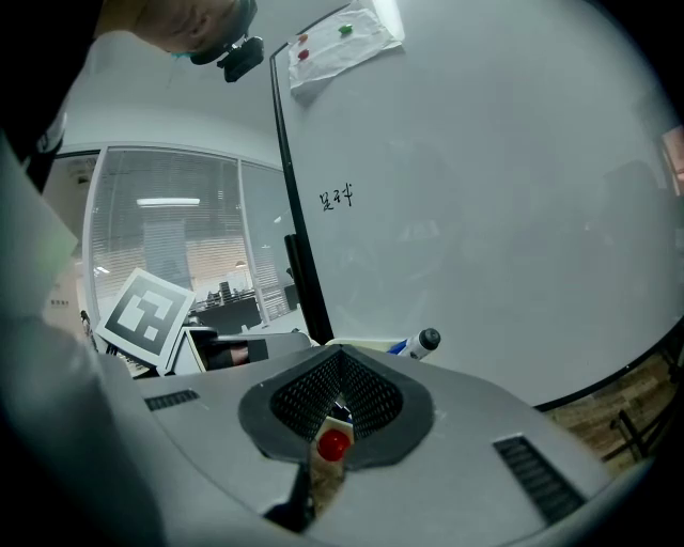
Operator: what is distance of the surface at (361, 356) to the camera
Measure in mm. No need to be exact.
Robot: 89mm
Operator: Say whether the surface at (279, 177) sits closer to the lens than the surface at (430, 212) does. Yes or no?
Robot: No
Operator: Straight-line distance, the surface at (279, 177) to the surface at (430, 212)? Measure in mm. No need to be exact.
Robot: 1918mm
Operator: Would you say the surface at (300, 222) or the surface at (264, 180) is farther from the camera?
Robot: The surface at (264, 180)
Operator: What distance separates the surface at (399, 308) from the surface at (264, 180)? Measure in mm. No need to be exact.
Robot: 1815mm
